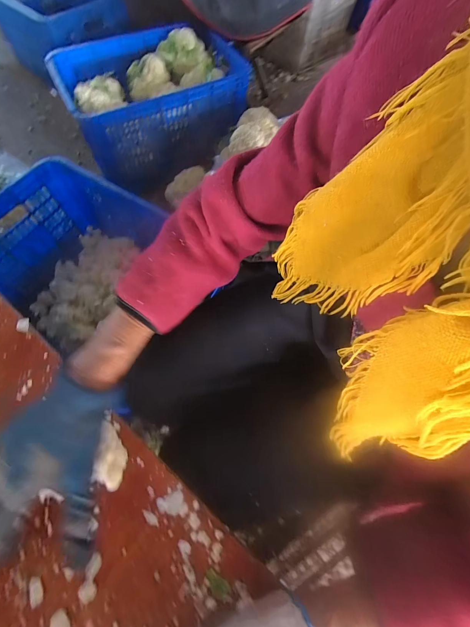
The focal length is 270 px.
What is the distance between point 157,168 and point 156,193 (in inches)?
3.49

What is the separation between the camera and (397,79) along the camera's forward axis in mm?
140

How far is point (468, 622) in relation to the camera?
0.824 feet

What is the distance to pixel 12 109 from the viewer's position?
91.6 cm

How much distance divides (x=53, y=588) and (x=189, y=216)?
38.1 cm

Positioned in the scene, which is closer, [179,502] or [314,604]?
[314,604]

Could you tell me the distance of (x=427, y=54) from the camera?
129 mm

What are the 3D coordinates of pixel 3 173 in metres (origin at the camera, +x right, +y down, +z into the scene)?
(-0.709, -0.434, 0.754)

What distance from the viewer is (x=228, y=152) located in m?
0.657

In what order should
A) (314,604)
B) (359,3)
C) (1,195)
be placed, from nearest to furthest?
(314,604)
(1,195)
(359,3)

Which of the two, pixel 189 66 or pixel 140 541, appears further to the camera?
pixel 189 66

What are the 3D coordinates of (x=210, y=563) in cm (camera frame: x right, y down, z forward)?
(-2.6, 23.4, 28.9)

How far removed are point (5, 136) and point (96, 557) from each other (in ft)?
4.221

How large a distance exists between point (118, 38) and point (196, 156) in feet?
1.211

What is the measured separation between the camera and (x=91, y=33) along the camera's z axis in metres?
0.837

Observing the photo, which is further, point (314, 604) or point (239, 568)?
point (239, 568)

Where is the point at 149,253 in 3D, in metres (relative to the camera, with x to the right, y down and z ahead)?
(-0.096, -0.070, 0.291)

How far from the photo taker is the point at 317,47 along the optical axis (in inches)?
40.75

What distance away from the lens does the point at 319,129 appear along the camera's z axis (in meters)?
0.196

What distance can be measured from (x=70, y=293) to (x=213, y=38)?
0.853m

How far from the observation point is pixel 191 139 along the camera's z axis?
81.3 cm

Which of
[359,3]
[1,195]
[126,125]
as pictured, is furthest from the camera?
[359,3]

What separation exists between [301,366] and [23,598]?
1.152 ft
